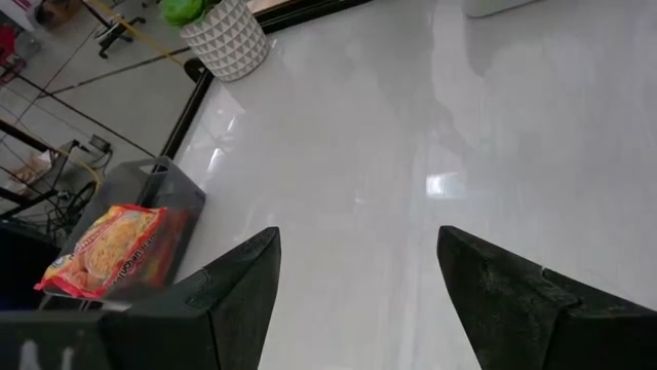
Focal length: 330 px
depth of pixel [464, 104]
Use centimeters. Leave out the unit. 39
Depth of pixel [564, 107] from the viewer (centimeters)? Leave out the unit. 34
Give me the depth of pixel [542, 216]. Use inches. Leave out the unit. 11
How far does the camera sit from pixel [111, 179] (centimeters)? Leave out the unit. 50
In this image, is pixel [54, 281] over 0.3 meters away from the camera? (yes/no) yes
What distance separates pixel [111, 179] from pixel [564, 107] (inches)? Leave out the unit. 24
